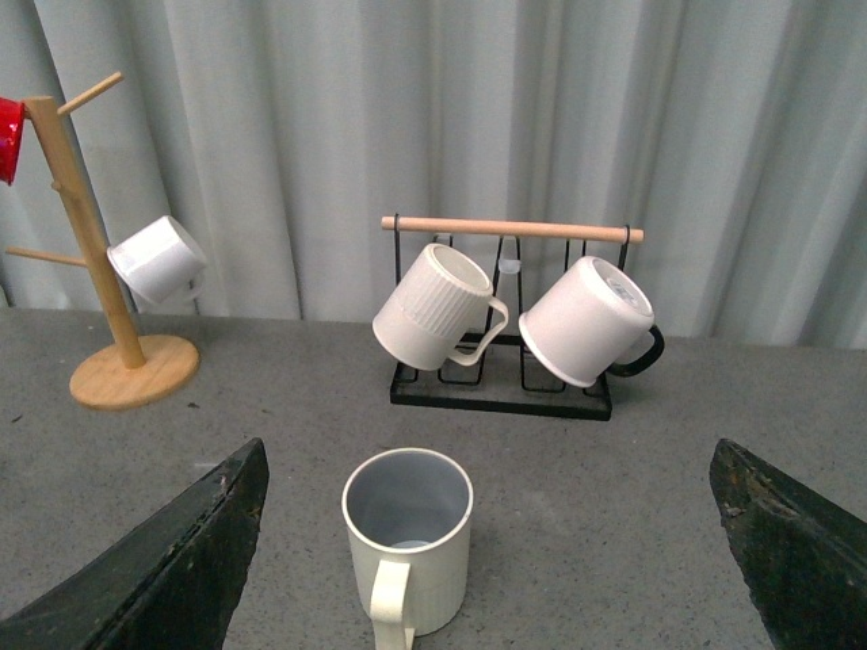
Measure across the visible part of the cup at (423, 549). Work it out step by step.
True size ≈ 7.0 cm
Opposite edges: (351, 549), (468, 549)
Size in pixels = 468 - 351 = 117 px
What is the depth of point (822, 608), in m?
0.07
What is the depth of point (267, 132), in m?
0.59
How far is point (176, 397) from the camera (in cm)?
56.9
